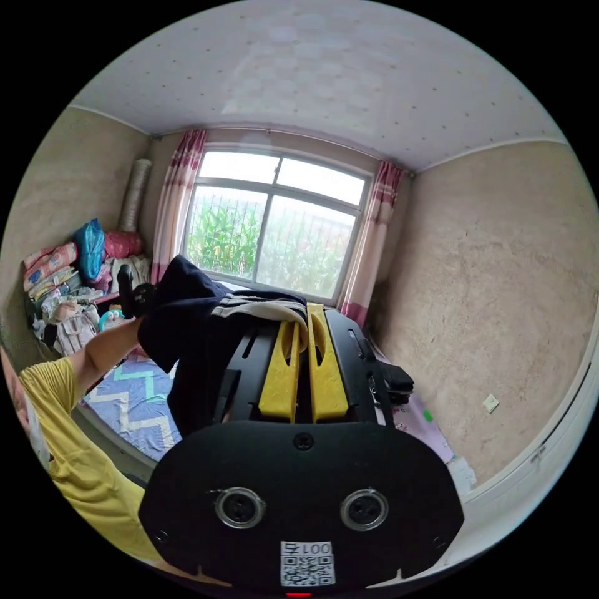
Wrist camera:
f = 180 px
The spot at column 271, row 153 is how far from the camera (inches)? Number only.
77.9
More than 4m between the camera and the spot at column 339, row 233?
Nope
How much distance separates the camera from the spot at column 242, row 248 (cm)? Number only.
247.2
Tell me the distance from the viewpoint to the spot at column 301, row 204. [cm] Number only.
227.5
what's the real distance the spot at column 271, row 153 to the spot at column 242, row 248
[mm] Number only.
1506
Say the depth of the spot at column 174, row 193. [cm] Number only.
171.6
